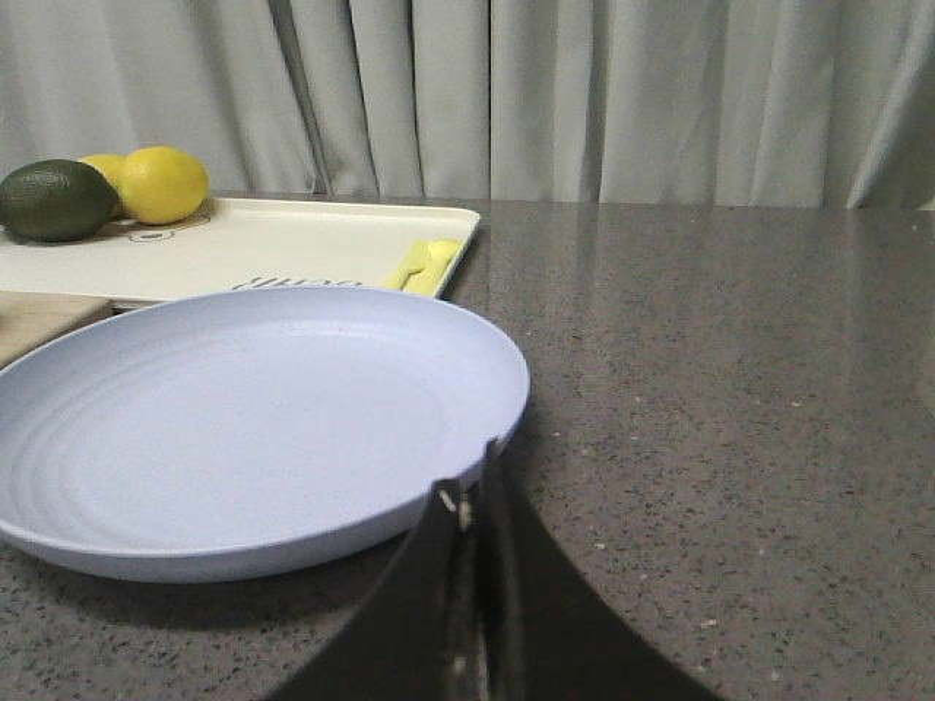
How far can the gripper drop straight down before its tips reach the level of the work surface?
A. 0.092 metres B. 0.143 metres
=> A
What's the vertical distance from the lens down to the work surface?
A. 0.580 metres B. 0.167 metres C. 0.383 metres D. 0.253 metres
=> B
